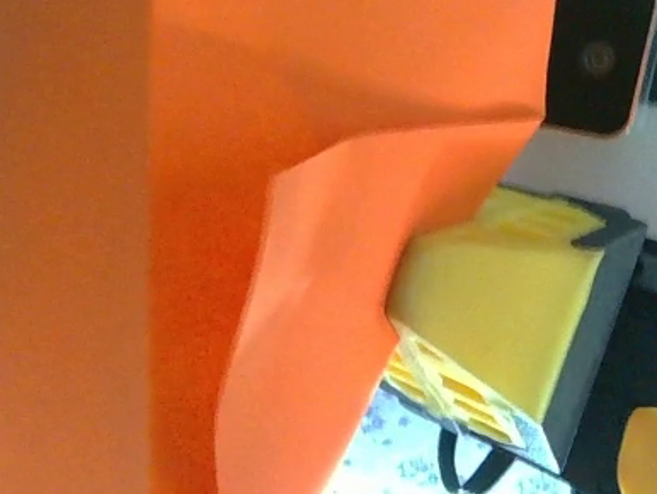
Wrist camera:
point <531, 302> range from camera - 12.4 cm
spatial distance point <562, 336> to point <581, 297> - 0.8 cm
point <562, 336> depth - 12.5 cm
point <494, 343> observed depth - 12.3 cm
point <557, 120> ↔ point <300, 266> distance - 12.4 cm
